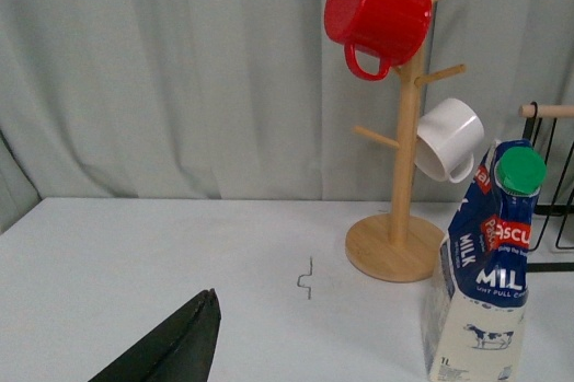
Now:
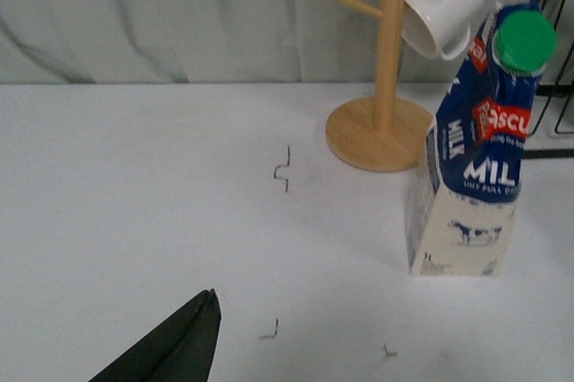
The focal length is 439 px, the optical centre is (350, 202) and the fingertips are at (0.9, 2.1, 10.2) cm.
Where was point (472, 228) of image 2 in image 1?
[486, 331]
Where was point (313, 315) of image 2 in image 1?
out of view
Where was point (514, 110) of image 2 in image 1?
[517, 225]
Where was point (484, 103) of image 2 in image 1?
[491, 220]
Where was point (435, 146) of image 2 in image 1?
[449, 256]
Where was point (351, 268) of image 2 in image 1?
[370, 373]
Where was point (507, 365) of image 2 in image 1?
out of view
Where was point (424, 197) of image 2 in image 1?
[440, 303]
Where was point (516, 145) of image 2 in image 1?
[520, 254]
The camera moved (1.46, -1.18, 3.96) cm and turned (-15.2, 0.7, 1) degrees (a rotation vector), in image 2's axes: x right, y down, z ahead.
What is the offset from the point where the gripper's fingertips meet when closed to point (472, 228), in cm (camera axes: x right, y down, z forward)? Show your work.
In image 1: (486, 331)
Lens distortion: small
Without the rotation = (486, 331) rotated by (15.2, -0.7, -1) degrees = (476, 209)
Disparity in y = 209 − 228 = -19 px
Pixels from centre = 209 − 202 = 7 px
Depth = (focal length × move down − pixels from centre × move ahead) / disparity = (439 × (-1.18) − 7 × 3.96) / (-19) = (-518.02 − 27.72) / (-19) = -545.74 / (-19) = 28.7 cm
Right of the camera = (x − centre x) × depth / focal length = (472 − 350) × 28.7 / 439 = 8.0 cm
Down from the camera = (y − centre y) × depth / focal length = (228 − 202) × 28.7 / 439 = 1.7 cm
Offset = (right, down, depth) − fingertips = (8.0, 1.7, 28.7) − (0.9, 2.1, 10.2) = (7.1, -0.4, 18.5) cm
If I closed now, would that point be between the fingertips? no
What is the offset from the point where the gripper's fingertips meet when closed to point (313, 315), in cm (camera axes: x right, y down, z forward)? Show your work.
In image 1: out of view, so can't triangulate
Depth ≈ 33.5 cm
Right of the camera = (x − centre x) × depth / focal length = (313 − 350) × 33.5 / 439 = -2.8 cm
Down from the camera = (y − centre y) × depth / focal length = (315 − 202) × 33.5 / 439 = 8.6 cm
Offset = (right, down, depth) − fingertips = (-2.8, 8.6, 33.5) − (0.9, 2.1, 10.2) = (-3.7, 6.5, 23.3) cm
If I closed now, would that point be between the fingertips? no
